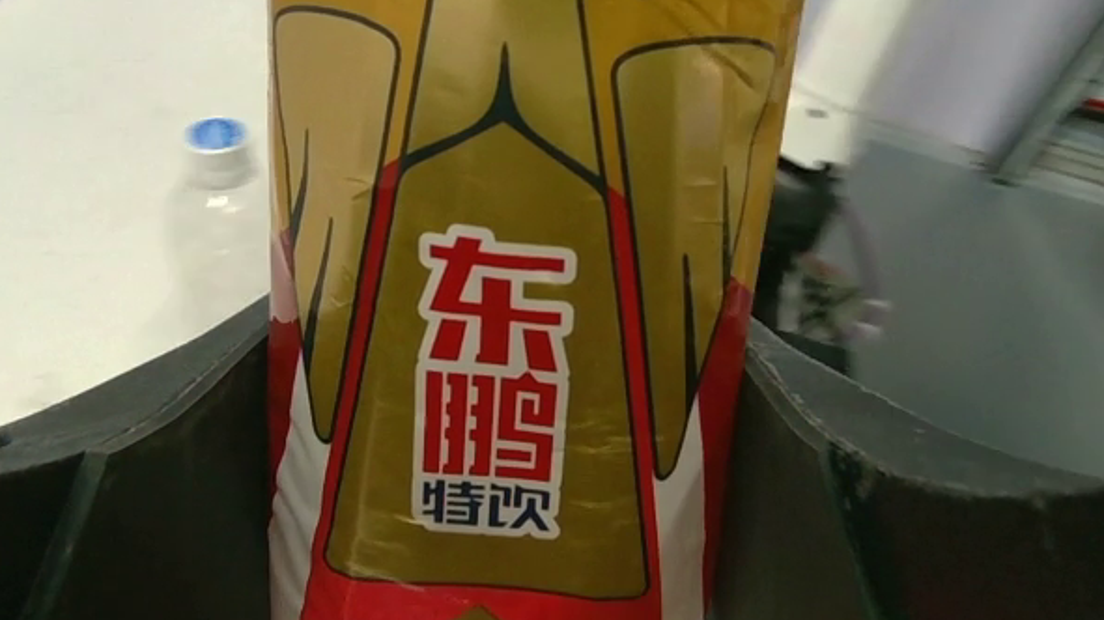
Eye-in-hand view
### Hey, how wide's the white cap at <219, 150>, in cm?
2.9 cm

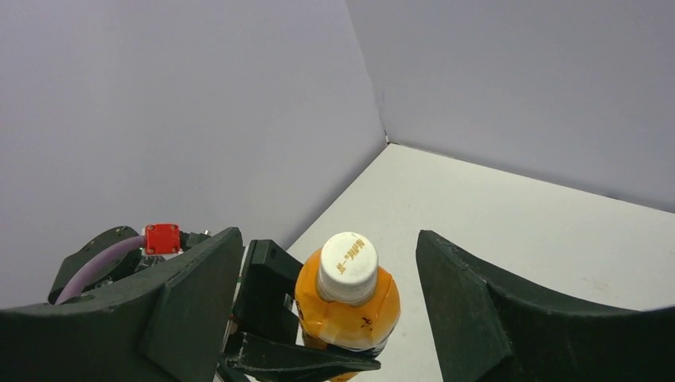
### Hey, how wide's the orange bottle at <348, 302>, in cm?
6.3 cm

